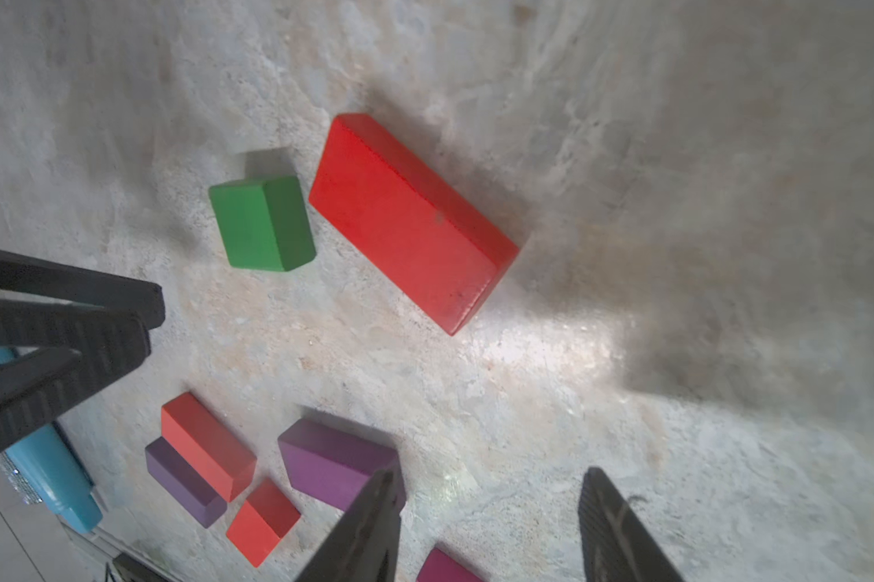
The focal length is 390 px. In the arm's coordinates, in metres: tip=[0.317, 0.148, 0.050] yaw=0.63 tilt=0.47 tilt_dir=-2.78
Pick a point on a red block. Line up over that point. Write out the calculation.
Red block: at (385, 200)
Where the gripper would land: (541, 389)
Gap right in the picture ≈ -0.043 m
Gap up in the picture ≈ 0.057 m
Picture right, in the arm's axes = (cos(yaw), sin(yaw)) = (cos(0.63), sin(0.63)) = (0.808, 0.589)
Picture up, in the arm's axes = (-sin(yaw), cos(yaw)) = (-0.589, 0.808)
Move = gap right × picture right + gap up × picture up = -0.043 × (0.808, 0.589) + 0.057 × (-0.589, 0.808) = (-0.068, 0.021) m
New position = tip + move = (0.317, 0.148) + (-0.068, 0.021) = (0.249, 0.169) m
Length of the move = √((-0.068)² + 0.021²) = 0.071 m
Lined up before moving (within 0.02 m)? 0.071 ≥ 0.02, so no
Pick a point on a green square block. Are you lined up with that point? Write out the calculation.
Green square block: at (258, 207)
Where the gripper would land: (541, 389)
Gap right in the picture ≈ -0.097 m
Gap up in the picture ≈ 0.050 m
Picture right, in the arm's axes = (cos(yaw), sin(yaw)) = (cos(0.63), sin(0.63)) = (0.808, 0.589)
Picture up, in the arm's axes = (-sin(yaw), cos(yaw)) = (-0.589, 0.808)
Move = gap right × picture right + gap up × picture up = -0.097 × (0.808, 0.589) + 0.050 × (-0.589, 0.808) = (-0.108, -0.017) m
New position = tip + move = (0.317, 0.148) + (-0.108, -0.017) = (0.209, 0.131) m
Length of the move = √((-0.108)² + (-0.017)²) = 0.109 m
Lined up (within 0.02 m)? 0.109 ≥ 0.02, so no
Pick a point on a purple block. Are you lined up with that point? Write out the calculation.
Purple block: at (169, 467)
Where the gripper would land: (541, 389)
Gap right in the picture ≈ -0.250 m
Gap up in the picture ≈ -0.133 m
Picture right, in the arm's axes = (cos(yaw), sin(yaw)) = (cos(0.63), sin(0.63)) = (0.808, 0.589)
Picture up, in the arm's axes = (-sin(yaw), cos(yaw)) = (-0.589, 0.808)
Move = gap right × picture right + gap up × picture up = -0.250 × (0.808, 0.589) + (-0.133) × (-0.589, 0.808) = (-0.124, -0.255) m
New position = tip + move = (0.317, 0.148) + (-0.124, -0.255) = (0.193, -0.107) m
Length of the move = √((-0.124)² + (-0.255)²) = 0.284 m
Lined up (within 0.02 m)? 0.284 ≥ 0.02, so no
